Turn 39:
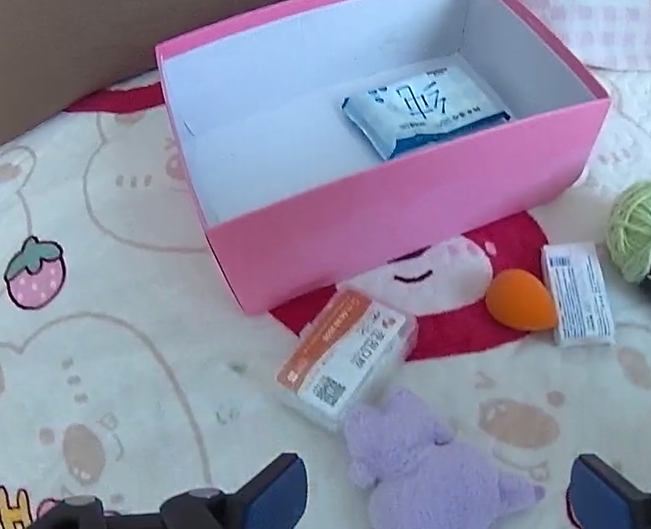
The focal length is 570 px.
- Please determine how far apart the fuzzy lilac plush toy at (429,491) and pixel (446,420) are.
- Measured point to point, the fuzzy lilac plush toy at (429,491) and pixel (446,420) are 67 mm apart.
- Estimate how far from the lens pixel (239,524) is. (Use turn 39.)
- The scene depth at pixel (239,524) is 104 mm.
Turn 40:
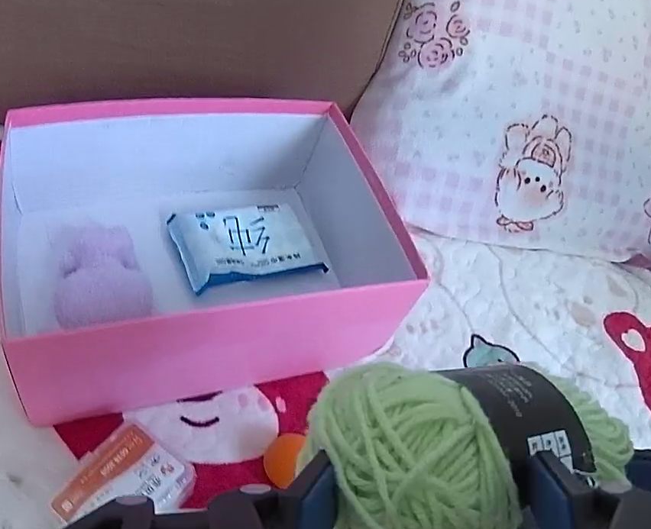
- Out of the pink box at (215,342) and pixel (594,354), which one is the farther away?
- Comparing the pink box at (215,342) with pixel (594,354), the object at greater depth is pixel (594,354).
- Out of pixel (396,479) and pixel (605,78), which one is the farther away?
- Between pixel (396,479) and pixel (605,78), the greater distance from the camera belongs to pixel (605,78).
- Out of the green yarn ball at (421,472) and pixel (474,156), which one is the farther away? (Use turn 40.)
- Given the green yarn ball at (421,472) and pixel (474,156), the farther one from the lens is pixel (474,156).
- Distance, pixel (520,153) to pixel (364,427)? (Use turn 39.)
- The Euclidean distance from pixel (520,153) to pixel (364,427) measures 207 mm.
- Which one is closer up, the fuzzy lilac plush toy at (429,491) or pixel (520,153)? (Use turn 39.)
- For the fuzzy lilac plush toy at (429,491) versus pixel (520,153), closer to the camera is the fuzzy lilac plush toy at (429,491).
